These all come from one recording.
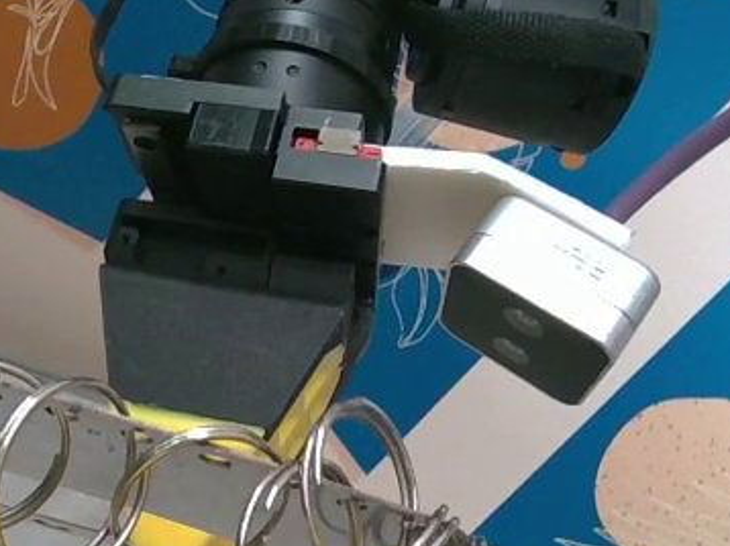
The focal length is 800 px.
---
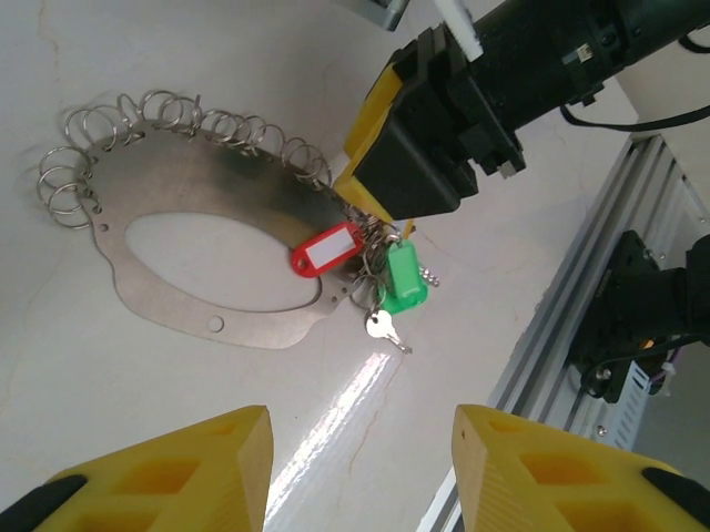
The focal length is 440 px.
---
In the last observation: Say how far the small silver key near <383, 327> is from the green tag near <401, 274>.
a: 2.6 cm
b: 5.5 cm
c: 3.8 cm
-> c
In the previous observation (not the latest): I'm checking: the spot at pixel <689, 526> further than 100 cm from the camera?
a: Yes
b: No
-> b
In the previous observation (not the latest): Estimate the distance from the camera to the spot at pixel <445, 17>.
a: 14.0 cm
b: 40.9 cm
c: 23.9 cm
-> c
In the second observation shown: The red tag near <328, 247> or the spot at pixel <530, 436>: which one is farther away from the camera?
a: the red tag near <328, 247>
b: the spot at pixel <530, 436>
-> a
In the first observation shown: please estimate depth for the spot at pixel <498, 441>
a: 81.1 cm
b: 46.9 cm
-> a
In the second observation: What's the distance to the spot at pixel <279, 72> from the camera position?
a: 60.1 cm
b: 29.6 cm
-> b
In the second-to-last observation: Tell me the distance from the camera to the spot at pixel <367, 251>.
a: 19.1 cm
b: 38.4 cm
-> a
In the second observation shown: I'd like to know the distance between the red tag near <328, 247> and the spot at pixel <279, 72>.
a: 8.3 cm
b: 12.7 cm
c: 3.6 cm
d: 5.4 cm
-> b
